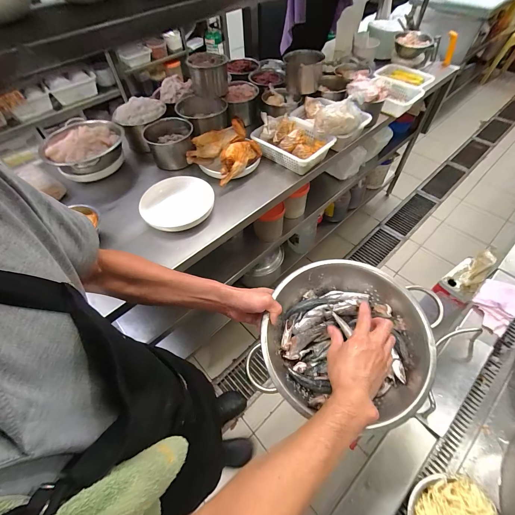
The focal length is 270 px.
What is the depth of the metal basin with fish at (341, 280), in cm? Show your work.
Endpoints: (260, 344), (436, 345)
Physical span ~ 30.2 cm
Apparent span = sqrt((436 - 260)**2 + (345 - 344)**2) = 176 px
Distance from the camera = focal length * physical span / apparent span = 270 * 30.2 / 176 = 46.3 cm
